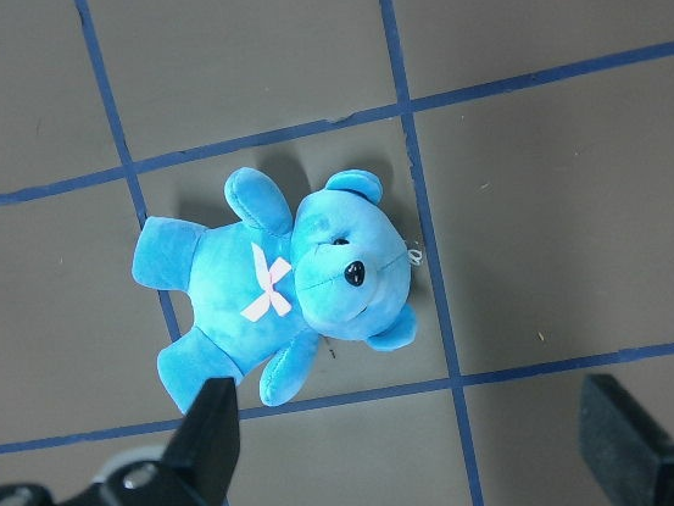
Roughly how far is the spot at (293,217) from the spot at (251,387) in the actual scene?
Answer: Roughly 155 mm in a straight line.
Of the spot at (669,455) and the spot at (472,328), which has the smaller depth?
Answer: Going with the spot at (669,455).
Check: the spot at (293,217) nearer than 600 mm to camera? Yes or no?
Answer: yes
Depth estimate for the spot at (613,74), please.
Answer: 419 mm from the camera.
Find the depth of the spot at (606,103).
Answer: The spot at (606,103) sits about 423 mm away.
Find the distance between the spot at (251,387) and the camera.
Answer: 501 mm from the camera.
